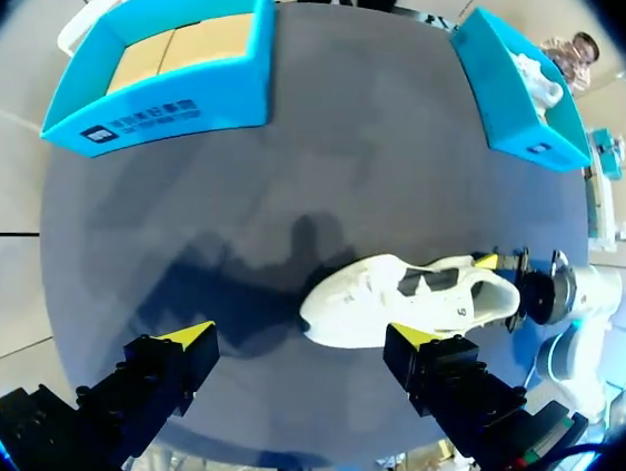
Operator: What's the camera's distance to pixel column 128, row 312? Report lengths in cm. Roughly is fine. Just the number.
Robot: 29
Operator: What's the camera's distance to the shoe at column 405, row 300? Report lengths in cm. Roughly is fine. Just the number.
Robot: 24
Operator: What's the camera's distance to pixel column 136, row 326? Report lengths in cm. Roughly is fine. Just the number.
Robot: 29
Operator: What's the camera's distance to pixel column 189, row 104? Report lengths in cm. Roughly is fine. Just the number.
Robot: 22
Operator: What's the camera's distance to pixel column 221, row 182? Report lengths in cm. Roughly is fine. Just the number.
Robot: 30
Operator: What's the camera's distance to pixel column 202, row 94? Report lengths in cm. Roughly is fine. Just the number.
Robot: 21
